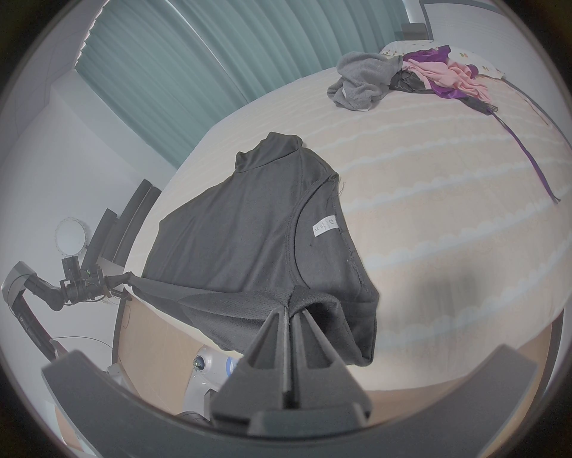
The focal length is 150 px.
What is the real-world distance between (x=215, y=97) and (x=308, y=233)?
194.1cm

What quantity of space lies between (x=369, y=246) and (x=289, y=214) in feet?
0.374

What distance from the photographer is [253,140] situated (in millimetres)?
454

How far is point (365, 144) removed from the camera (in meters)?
0.230

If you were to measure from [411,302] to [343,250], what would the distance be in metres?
0.087

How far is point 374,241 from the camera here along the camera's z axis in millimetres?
154

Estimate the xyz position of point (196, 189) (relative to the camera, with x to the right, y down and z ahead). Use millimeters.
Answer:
(-306, -134, 474)

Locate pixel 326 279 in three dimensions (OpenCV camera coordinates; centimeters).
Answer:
(4.2, 5.2, 15.0)

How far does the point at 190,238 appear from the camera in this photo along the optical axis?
318mm

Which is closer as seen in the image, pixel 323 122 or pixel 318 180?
pixel 318 180

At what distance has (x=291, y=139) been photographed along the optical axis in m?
0.319

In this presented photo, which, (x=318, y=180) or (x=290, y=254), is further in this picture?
(x=318, y=180)

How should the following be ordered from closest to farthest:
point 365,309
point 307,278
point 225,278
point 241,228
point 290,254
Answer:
point 365,309 → point 307,278 → point 290,254 → point 225,278 → point 241,228

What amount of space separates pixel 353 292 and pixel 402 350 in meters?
0.073

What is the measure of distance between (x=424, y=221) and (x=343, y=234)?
0.311ft

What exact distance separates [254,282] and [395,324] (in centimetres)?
16.2

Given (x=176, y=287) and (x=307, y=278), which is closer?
(x=307, y=278)

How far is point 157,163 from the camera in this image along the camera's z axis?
1912 mm

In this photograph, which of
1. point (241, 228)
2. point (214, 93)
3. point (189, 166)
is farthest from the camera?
point (214, 93)

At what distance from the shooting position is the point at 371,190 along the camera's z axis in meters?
0.186

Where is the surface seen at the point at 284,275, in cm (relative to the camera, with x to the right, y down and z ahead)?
(-0.1, 5.3, 17.5)

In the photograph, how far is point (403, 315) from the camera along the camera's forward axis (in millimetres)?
108

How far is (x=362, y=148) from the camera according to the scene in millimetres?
228
